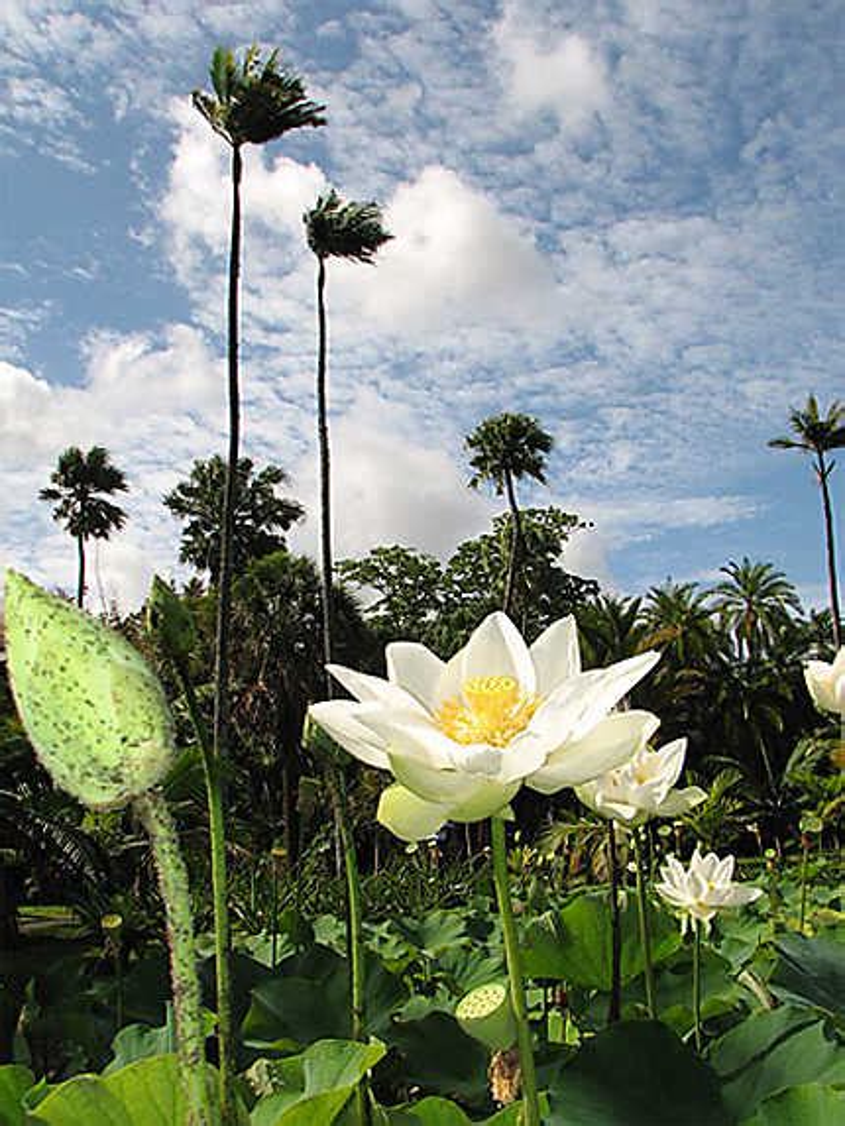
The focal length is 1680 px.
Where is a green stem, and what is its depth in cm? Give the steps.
Position in the image: (219, 897)
Edges: (183, 661), (230, 1121)
Apparent span = √((230 − 183)² + (1121 − 661)²) = 462 px
Physical span ≈ 53.7 cm
Depth = focal length × physical span / apparent span = 1680 × 53.7 / 462 = 195.3 cm
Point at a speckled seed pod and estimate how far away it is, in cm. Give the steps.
Position in the image: (488, 1014)
Edges: (474, 989), (504, 1048)
Apparent span = √((504 − 474)² + (1048 − 989)²) = 66 px
Physical span ≈ 8.7 cm
Depth = focal length × physical span / apparent span = 1680 × 8.7 / 66 = 221.5 cm
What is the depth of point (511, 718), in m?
2.292
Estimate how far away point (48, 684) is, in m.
1.521
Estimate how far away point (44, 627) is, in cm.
152.6
